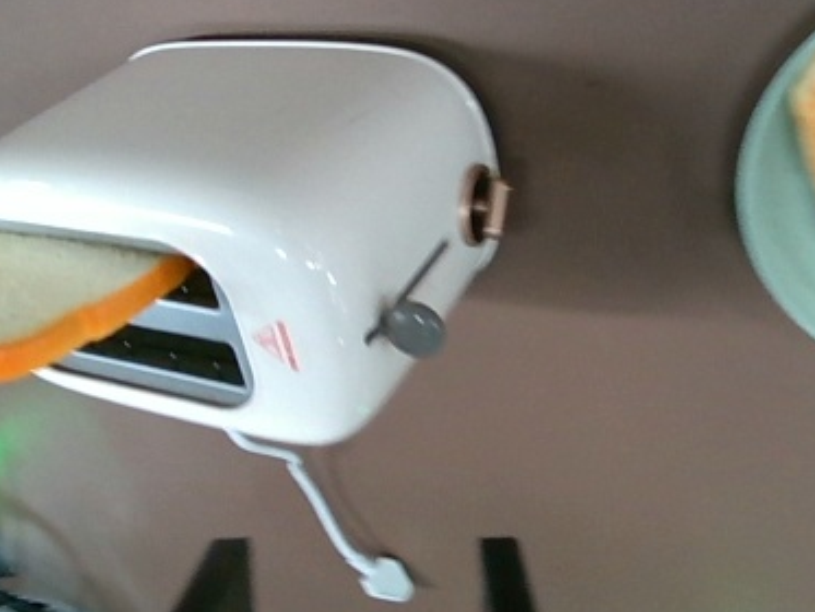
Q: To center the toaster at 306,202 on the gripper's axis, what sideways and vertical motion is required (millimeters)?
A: 34 mm to the left; 57 mm up
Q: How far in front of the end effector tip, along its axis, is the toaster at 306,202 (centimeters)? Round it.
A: 16 cm
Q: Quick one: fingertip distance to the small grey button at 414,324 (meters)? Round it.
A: 0.17 m
